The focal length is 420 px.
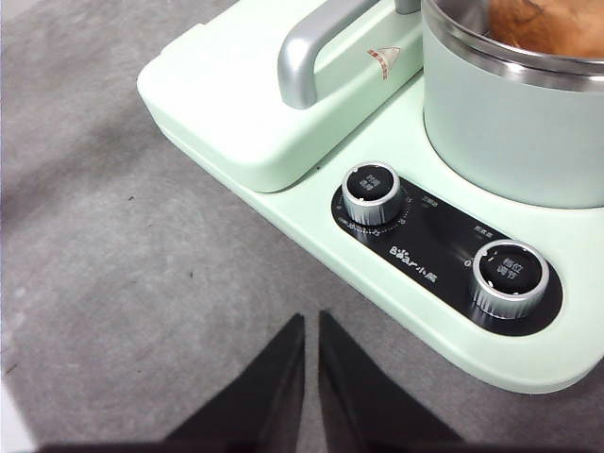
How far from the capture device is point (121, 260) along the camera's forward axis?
0.344m

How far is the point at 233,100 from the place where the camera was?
285 millimetres

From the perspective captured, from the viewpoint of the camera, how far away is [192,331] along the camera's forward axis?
29.5cm

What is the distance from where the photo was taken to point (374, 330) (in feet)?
0.881

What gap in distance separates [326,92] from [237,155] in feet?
0.224

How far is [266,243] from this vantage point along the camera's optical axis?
32.3 centimetres

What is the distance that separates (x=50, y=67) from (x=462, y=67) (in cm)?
54.7

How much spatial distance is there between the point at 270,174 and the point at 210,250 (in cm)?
10.1

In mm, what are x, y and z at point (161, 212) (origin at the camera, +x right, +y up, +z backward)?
(-126, 11, -364)

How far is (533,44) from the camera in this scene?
218mm

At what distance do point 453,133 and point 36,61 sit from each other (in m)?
0.574

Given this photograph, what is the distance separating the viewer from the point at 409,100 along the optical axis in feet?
0.972

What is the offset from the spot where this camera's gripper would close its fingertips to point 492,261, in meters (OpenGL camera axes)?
(0.085, 0.012, -0.077)

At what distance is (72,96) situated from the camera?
0.497m

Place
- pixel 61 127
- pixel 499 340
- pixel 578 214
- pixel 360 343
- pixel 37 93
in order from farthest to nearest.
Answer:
pixel 37 93, pixel 61 127, pixel 360 343, pixel 578 214, pixel 499 340

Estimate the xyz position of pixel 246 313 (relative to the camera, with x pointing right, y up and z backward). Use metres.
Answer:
(-0.043, -0.061, -0.294)

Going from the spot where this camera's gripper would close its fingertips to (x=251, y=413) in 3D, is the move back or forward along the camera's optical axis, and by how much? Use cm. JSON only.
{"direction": "back", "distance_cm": 5.0}

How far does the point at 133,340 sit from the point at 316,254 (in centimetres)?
14.9

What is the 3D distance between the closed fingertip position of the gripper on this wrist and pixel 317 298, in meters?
0.167

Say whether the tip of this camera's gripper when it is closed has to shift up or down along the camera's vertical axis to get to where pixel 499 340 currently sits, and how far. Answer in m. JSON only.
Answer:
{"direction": "down", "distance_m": 0.024}

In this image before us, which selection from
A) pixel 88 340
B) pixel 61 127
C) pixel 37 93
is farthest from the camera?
pixel 37 93

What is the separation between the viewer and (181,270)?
1.069 feet

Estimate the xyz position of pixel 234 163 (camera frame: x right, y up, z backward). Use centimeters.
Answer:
(-4.7, 3.8, -26.6)

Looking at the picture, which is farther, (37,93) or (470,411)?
(37,93)

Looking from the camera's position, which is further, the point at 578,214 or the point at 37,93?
the point at 37,93

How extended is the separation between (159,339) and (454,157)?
22.8 cm

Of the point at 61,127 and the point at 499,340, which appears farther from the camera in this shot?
the point at 61,127
